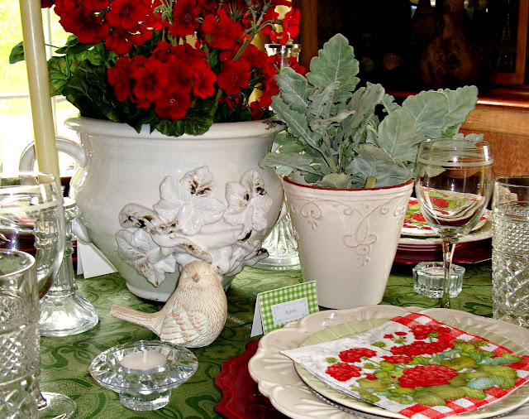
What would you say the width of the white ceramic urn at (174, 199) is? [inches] 9.6 inches
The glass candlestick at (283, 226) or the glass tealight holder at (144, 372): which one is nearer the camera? The glass tealight holder
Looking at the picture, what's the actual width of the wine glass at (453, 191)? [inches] 3.3 inches
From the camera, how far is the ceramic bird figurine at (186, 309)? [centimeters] 99.3 centimeters
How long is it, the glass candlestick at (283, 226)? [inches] 12.4 inches
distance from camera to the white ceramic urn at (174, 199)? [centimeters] 105.1 centimeters
